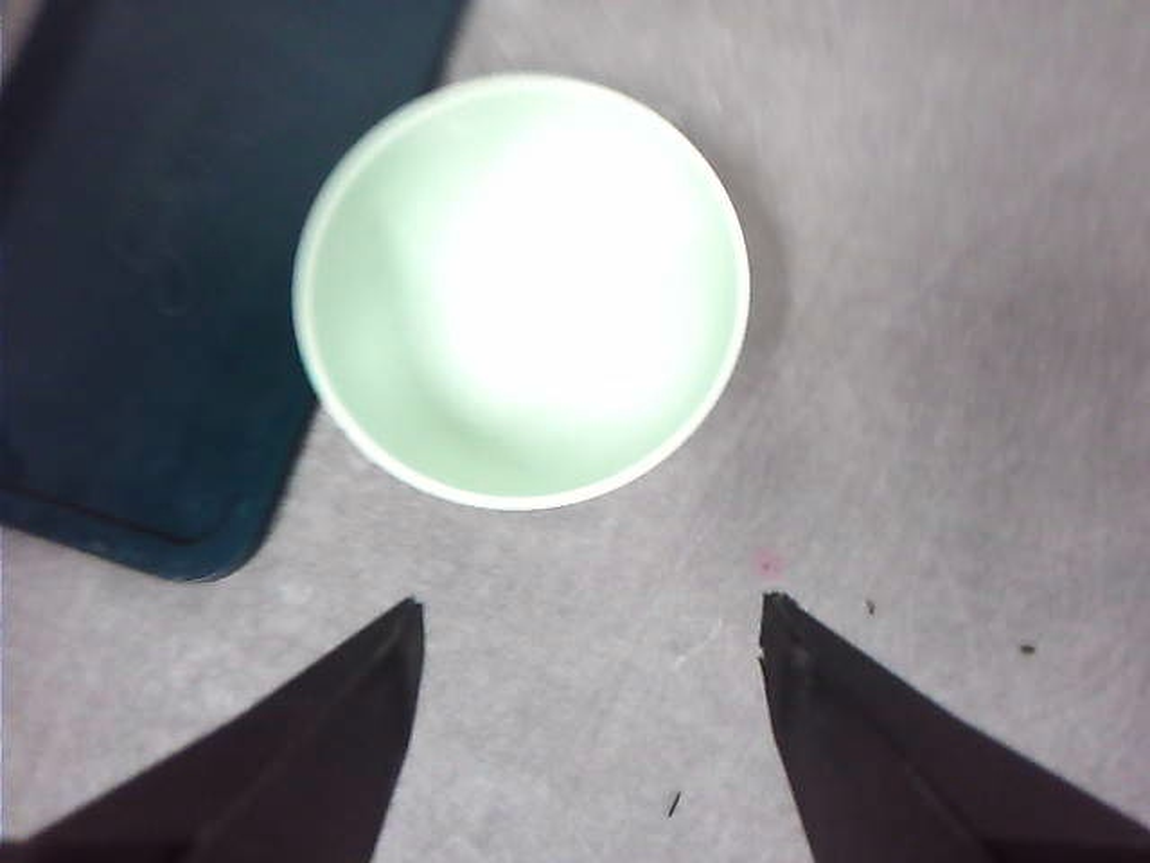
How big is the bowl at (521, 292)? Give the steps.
True size ≈ 13.9 cm
Edge pixels: (293, 292), (748, 292)
Size in pixels = 748 - 293 = 455 px
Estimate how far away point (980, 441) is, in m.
0.29
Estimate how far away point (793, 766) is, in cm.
10.8
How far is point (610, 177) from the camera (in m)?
0.29
